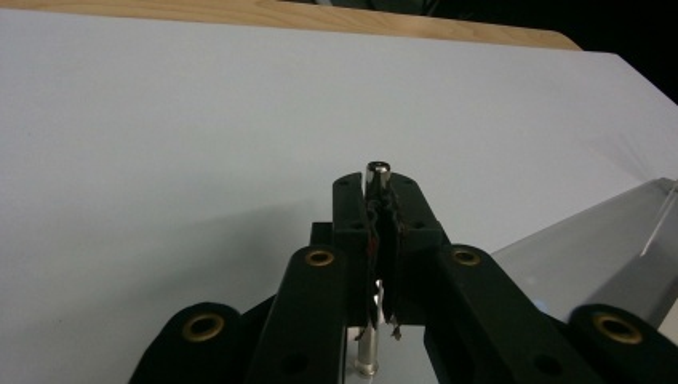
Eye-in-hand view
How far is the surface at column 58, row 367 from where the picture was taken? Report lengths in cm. 9.1
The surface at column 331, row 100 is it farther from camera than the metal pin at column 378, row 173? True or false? true
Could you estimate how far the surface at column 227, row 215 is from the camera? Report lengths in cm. 13.4
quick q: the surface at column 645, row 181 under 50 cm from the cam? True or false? true
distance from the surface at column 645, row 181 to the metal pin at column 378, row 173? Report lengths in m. 0.304
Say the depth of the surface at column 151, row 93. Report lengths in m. 0.156
